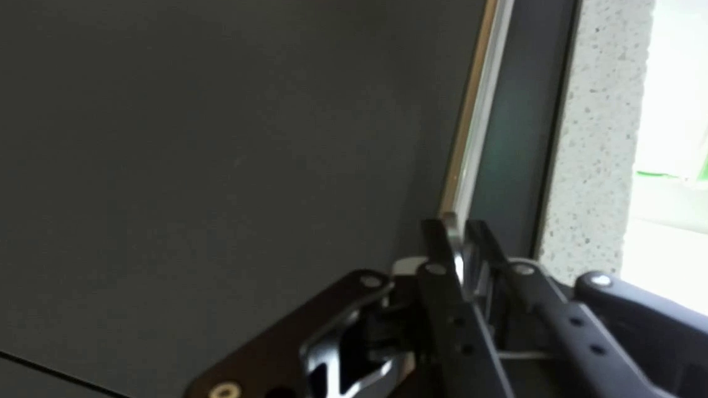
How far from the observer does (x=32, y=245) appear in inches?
10.45

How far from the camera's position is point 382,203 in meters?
0.239

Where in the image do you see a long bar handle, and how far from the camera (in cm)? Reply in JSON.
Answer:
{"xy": [474, 113], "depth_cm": 21.0}

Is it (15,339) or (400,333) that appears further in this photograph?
(15,339)

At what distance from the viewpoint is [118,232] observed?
259 mm

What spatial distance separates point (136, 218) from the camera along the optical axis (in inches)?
10.20

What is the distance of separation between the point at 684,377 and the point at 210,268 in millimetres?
208

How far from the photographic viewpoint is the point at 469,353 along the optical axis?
0.086 m

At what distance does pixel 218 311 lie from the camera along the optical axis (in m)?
0.237

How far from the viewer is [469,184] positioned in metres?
0.205

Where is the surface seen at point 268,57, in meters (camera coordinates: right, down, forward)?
(-0.051, -0.085, 0.275)

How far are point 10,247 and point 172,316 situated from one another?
0.110m

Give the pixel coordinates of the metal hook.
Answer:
(459, 267)

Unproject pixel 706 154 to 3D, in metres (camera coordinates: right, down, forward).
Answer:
(0.422, -0.053, 0.534)

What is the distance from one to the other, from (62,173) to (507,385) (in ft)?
0.928

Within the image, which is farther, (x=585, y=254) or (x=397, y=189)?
(x=397, y=189)

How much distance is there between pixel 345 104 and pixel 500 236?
0.112 metres

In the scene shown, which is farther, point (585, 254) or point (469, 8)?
point (469, 8)

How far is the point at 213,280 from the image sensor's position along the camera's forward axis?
0.242 m
